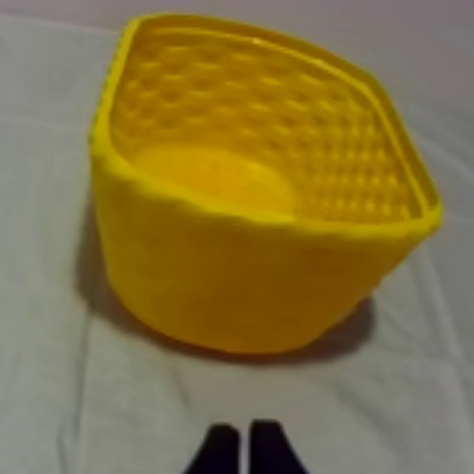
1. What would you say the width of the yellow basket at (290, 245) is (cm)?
Roughly 15.4 centimetres.
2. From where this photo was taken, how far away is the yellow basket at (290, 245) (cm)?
Roughly 26.2 centimetres.
